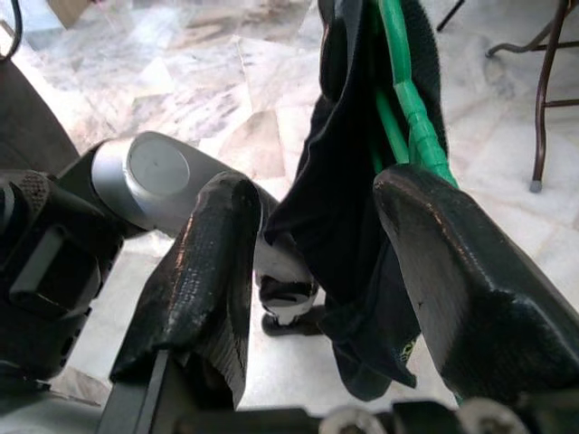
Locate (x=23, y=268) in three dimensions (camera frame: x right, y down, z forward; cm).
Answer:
(-16.9, 3.3, 22.7)

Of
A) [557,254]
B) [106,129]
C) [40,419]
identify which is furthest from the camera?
[106,129]

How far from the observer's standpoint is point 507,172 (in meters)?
1.030

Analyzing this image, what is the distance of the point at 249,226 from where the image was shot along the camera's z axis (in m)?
0.081

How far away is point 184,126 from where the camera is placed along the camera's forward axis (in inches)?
49.05

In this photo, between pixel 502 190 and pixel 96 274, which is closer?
pixel 96 274

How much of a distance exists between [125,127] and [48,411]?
4.103ft

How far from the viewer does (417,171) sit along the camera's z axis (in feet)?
0.275

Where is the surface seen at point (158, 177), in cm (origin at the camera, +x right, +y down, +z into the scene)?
(-11.4, -3.2, 30.9)

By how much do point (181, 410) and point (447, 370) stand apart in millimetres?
50

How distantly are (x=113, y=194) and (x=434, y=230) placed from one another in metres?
0.290

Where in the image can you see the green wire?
(408,99)

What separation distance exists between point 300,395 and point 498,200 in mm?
714

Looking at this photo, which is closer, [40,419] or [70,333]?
[40,419]

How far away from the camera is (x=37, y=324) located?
243 mm

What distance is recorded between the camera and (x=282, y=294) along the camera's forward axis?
52.2 centimetres

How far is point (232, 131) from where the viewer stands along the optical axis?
1.178m

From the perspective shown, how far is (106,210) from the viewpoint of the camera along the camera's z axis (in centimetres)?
30.0
